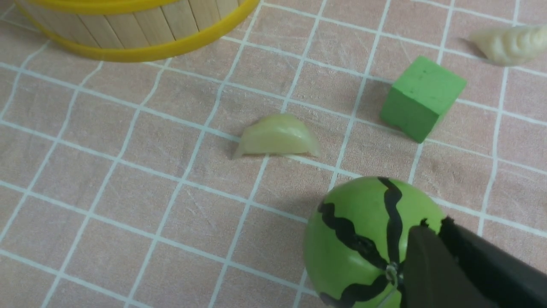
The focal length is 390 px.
If this photo were converted to a disparity image with closer points shown lighter, which would be darker, the dumpling at <511, 45> or the toy watermelon at <371, 208>?
Options: the toy watermelon | the dumpling
the dumpling

Looking at this photo, which side of the dumpling at <511, 45> holds the toy watermelon at <371, 208>, left or right?
Options: left | right
left

If air were blown at the green cube at <426, 90> from the photo's middle outward, which way would the green cube at <426, 90> be pushed, left or right?
Options: left | right
right

In standard image coordinates, where y grows downward, which of the toy watermelon at <371, 208> or the green cube at <426, 90> has the smaller y value?
Options: the toy watermelon | the green cube
the green cube

Is the list [the dumpling at <511, 45>, the toy watermelon at <371, 208>] already sorted by image x from smallest to largest, with x growing rightward?
Options: no | yes
no

If x were measured rightward from the left edge, which of the green cube at <426, 90> and the image centre would have the higher x, the object or the centre?
Options: the object | the centre
the object

